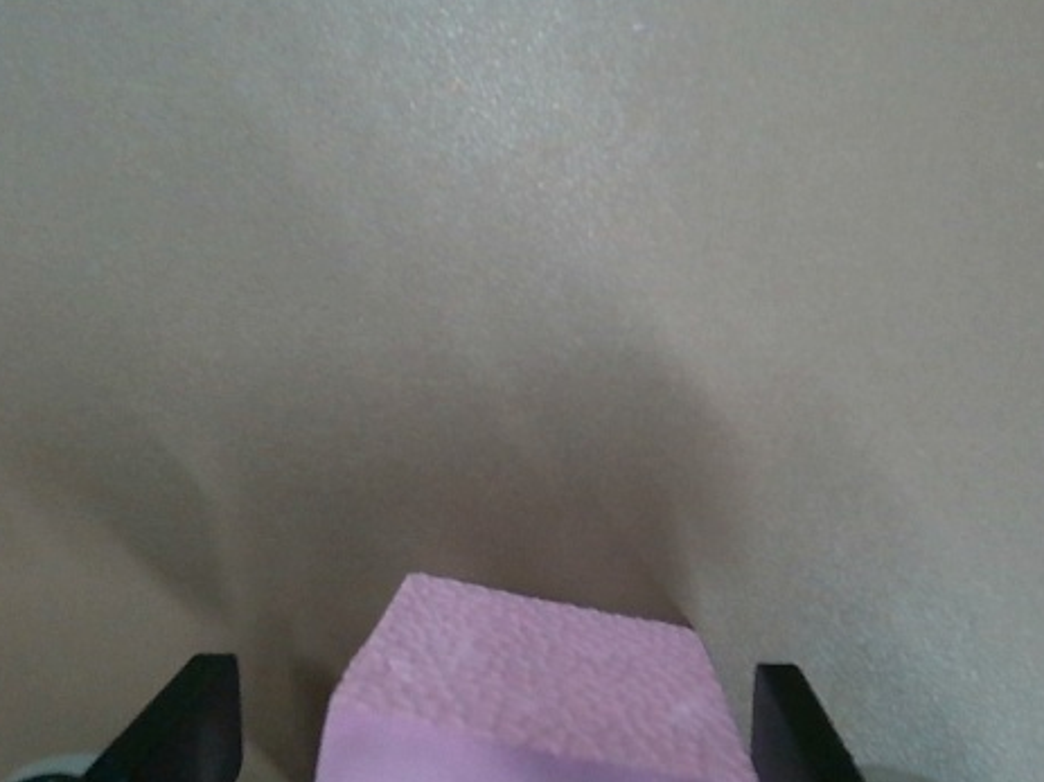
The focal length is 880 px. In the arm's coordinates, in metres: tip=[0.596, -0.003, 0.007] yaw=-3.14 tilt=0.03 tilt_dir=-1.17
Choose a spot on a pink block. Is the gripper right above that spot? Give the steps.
Pink block: pixel (535, 738)
Going straight down, the gripper lands at: (497, 707)
Gap right in the picture ≈ 0.009 m
Gap up in the picture ≈ 0.016 m (as if seen from straight overhead; perspective puts the point's pixel below the landing spot)
Picture right, in the arm's axes = (cos(yaw), sin(yaw)) = (cos(-3.14), sin(-3.14)) = (-1.000, -0.002)
Picture up, in the arm's axes = (-sin(yaw), cos(yaw)) = (0.002, -1.000)
Move = gap right · picture right + gap up · picture up = 0.009 · (-1.000, -0.002) + 0.016 · (0.002, -1.000) = (-0.009, -0.016) m
New position = tip + move = (0.596, -0.003) + (-0.009, -0.016) = (0.587, -0.019) m
Length of the move = √((-0.009)² + (-0.016)²) = 0.018 m
Lined up (within 0.02 m)? 0.018 < 0.02, so yes
